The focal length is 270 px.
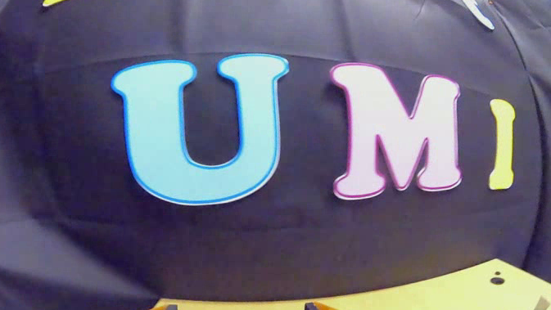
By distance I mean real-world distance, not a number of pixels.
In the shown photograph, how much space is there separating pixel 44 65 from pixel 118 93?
0.799 ft

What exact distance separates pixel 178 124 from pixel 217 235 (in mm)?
263

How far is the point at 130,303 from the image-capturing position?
49.1 centimetres

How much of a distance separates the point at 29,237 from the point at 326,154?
0.697 meters

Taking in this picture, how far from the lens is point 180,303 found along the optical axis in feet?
1.736

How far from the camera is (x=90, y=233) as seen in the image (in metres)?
0.459

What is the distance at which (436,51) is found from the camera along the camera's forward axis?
517 mm

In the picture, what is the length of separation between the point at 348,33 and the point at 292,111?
238mm

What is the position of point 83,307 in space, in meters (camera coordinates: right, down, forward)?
(-0.458, 0.406, 0.399)

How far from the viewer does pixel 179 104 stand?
17.33 inches

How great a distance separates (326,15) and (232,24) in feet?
0.652

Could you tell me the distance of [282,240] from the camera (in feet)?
1.682

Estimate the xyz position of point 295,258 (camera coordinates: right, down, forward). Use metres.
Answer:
(0.048, 0.250, 0.523)

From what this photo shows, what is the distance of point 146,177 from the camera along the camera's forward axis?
0.447m

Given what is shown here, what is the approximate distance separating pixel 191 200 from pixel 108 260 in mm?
300

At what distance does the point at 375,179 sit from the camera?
510mm

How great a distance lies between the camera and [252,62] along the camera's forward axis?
1.501 feet

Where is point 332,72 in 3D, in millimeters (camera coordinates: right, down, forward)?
(115, -186, 487)
